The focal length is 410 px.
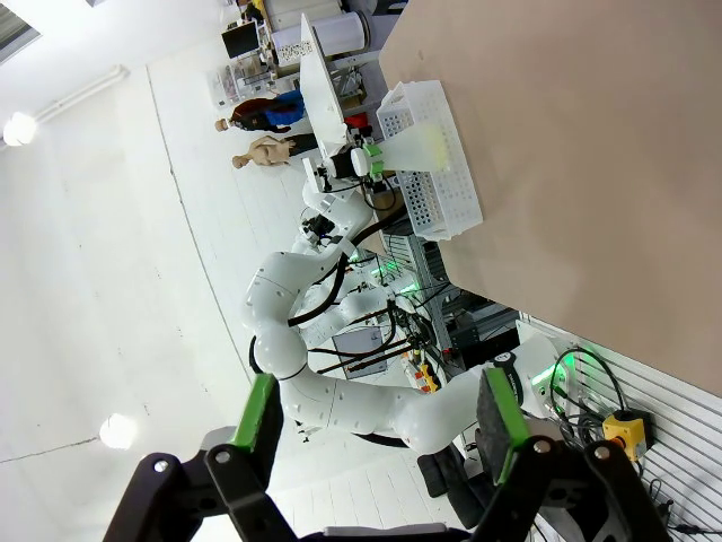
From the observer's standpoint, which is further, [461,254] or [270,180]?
[270,180]

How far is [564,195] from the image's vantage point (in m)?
0.46

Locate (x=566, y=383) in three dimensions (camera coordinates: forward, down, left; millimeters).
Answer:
(800, 227, -441)

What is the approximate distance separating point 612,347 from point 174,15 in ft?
15.37

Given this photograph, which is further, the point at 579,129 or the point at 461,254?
the point at 461,254

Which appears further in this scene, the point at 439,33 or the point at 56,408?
the point at 56,408

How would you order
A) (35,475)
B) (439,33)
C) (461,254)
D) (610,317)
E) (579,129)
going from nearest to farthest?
(579,129) → (610,317) → (439,33) → (461,254) → (35,475)

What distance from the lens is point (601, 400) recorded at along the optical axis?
70.7 cm

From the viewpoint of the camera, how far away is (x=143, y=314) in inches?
162.04

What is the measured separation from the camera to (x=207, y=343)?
4.36 meters

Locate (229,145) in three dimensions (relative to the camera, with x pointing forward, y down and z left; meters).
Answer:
(4.250, -1.495, 1.509)

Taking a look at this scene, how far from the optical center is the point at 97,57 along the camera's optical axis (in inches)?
131.58

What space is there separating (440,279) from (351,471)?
236.3 centimetres

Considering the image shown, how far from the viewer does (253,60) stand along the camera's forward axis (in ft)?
13.67

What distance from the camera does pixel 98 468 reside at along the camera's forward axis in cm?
397.2

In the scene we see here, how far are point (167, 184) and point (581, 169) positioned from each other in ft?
14.73

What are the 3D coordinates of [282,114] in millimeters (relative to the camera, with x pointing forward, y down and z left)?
(3908, -1679, 838)

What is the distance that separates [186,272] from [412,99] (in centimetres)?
413.8

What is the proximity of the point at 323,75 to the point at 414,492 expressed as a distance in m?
3.09

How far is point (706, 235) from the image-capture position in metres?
0.26

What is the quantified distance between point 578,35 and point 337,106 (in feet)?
4.68

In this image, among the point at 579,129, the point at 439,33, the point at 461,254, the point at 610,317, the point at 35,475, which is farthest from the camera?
the point at 35,475

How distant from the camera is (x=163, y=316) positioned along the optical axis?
13.720 feet
